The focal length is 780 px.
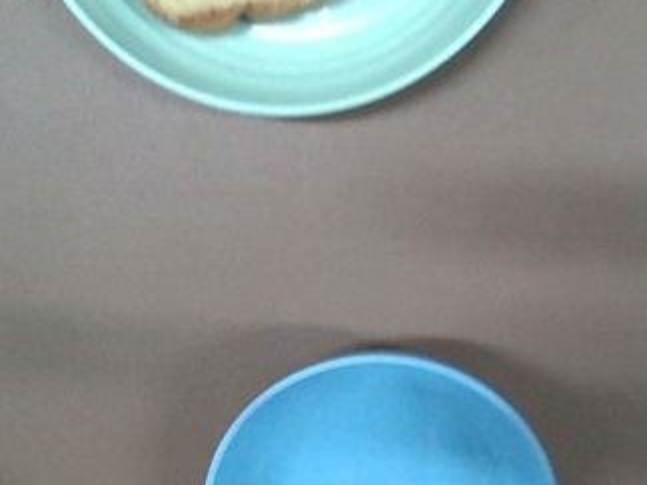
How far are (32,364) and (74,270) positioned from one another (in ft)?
0.157

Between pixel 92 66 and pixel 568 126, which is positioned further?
pixel 92 66

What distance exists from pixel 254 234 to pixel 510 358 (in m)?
0.121

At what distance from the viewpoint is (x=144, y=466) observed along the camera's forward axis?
352 mm

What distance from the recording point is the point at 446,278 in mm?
323

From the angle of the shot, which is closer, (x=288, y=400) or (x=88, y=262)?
(x=288, y=400)

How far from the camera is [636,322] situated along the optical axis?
314 millimetres

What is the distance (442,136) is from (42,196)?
169 mm

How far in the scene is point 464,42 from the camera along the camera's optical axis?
0.283 m

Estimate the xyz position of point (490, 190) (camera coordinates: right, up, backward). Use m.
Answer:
(0.069, 0.021, -0.315)

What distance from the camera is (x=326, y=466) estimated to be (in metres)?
0.330

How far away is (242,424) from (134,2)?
166 millimetres

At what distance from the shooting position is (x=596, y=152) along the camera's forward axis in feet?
1.009

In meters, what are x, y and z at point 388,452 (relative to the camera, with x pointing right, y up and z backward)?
(0.028, -0.090, -0.326)

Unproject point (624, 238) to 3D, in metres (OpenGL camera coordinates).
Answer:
(0.124, 0.002, -0.311)

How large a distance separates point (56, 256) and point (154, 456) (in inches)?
3.86

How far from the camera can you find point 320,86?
0.304 m

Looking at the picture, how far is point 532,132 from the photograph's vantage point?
0.310 metres

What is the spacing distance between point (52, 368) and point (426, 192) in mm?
181

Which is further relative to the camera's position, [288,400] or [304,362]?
[304,362]

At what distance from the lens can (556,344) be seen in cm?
32.1
